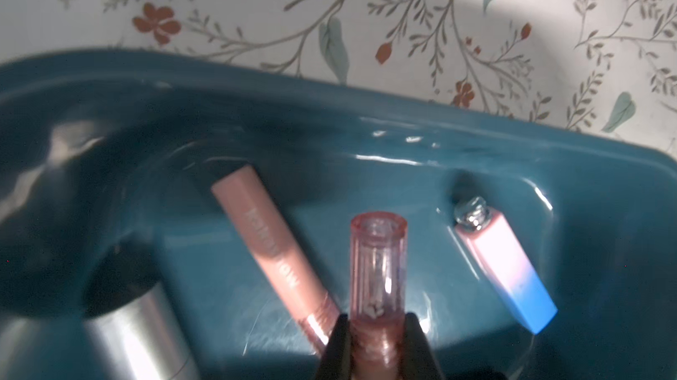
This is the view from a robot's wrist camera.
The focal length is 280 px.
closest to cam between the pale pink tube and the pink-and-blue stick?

Going with the pale pink tube.

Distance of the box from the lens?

Maybe 127 mm.

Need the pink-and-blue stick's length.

around 77 mm

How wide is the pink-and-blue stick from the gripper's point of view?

It's about 21 mm across.

